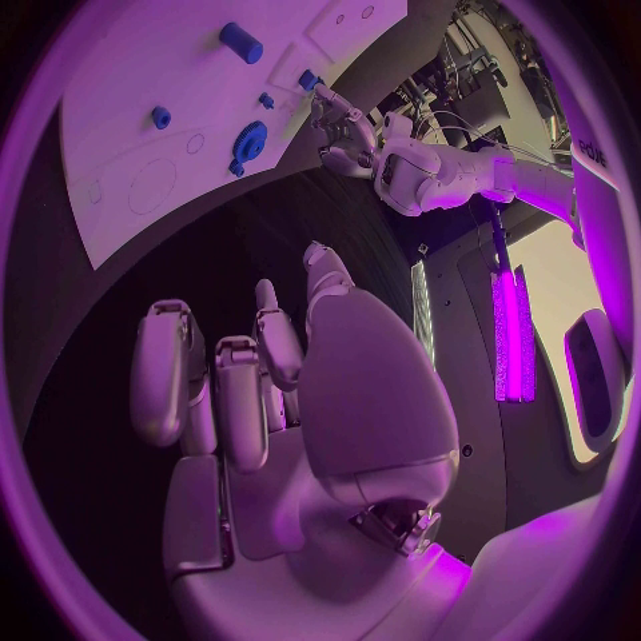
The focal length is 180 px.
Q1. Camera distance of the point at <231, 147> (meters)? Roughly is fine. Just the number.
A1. 0.20

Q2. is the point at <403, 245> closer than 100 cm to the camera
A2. no

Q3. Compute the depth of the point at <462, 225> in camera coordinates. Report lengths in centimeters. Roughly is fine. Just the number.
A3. 203

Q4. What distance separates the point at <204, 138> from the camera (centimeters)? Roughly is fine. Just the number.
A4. 15

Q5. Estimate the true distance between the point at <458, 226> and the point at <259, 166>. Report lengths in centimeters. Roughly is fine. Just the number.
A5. 300

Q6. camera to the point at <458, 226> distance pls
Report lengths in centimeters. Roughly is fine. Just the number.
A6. 207

